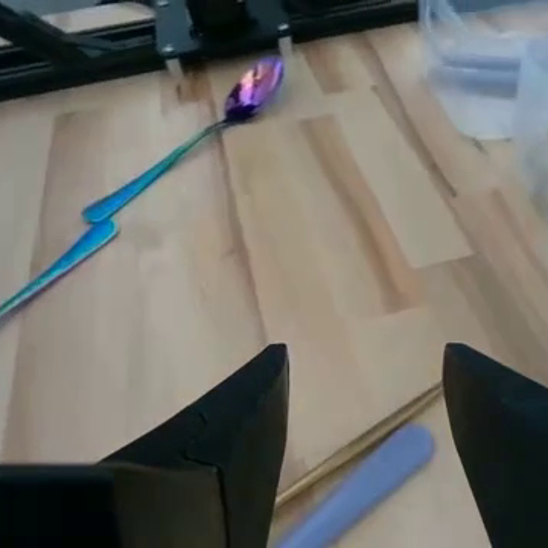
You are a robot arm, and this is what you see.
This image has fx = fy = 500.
(1) Compared with the lilac handle at pixel (407, 449), does the teal handle at pixel (102, 230) have more room between it and the photo's top edge?
Solution: no
(2) If the photo were mistakenly rotated 180 degrees and then flipped left-to-right, which side of centre would the lilac handle at pixel (407, 449) be on, left or right?
Solution: right
(3) If the teal handle at pixel (102, 230) were put where the lilac handle at pixel (407, 449) is and the lilac handle at pixel (407, 449) where the teal handle at pixel (102, 230) is, would the lilac handle at pixel (407, 449) be moving toward the camera?
Solution: no
(4) If x runs from the photo's left edge rightward, is the lilac handle at pixel (407, 449)'s x minus the teal handle at pixel (102, 230)'s x negative?
Solution: no
(5) If you set aside whichever of the teal handle at pixel (102, 230) and the lilac handle at pixel (407, 449) is farther from the camera, is the lilac handle at pixel (407, 449) what remains?
Solution: yes
(6) Because of the teal handle at pixel (102, 230), which side of the frame is the risky lane, right or left?
Solution: left
